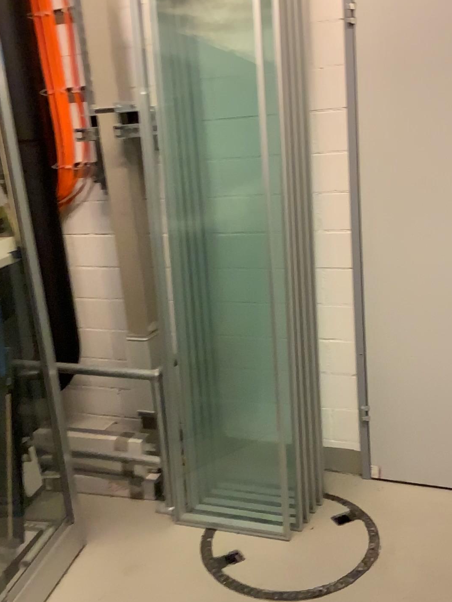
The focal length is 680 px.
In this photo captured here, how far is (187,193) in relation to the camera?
8.84ft

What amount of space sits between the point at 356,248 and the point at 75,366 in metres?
1.43

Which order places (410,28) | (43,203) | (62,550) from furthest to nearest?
(43,203)
(62,550)
(410,28)

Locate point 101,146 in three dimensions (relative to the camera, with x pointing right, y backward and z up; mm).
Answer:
(-487, -2674, 606)

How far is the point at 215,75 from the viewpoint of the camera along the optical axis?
8.55 ft

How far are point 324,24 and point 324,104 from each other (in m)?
0.27

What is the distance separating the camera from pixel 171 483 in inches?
104

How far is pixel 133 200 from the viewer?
2.65 m

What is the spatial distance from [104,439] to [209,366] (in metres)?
0.58

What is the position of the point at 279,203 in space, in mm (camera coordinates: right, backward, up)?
(192, -2424, 349)

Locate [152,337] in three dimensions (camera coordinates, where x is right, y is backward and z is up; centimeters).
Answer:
(-29, -266, -14)

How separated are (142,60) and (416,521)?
1.93 meters

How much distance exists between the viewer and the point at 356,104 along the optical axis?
7.82 ft

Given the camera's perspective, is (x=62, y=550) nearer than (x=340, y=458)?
Yes

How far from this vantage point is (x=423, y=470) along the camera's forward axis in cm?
269

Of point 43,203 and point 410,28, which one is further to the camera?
point 43,203

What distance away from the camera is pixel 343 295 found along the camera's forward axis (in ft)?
8.67

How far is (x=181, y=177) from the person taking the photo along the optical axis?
2.62m

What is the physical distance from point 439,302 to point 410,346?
0.21 meters

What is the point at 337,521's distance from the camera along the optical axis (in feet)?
8.23

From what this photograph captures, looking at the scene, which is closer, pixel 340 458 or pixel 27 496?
pixel 27 496

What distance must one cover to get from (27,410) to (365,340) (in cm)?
162

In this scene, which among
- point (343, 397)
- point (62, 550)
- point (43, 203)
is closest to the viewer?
point (62, 550)
